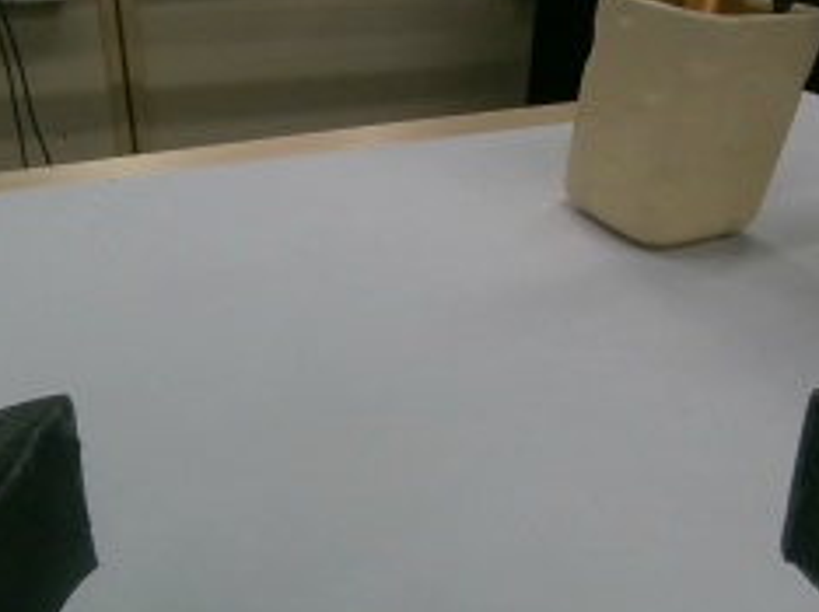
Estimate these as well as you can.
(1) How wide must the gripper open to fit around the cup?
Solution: 10 cm.
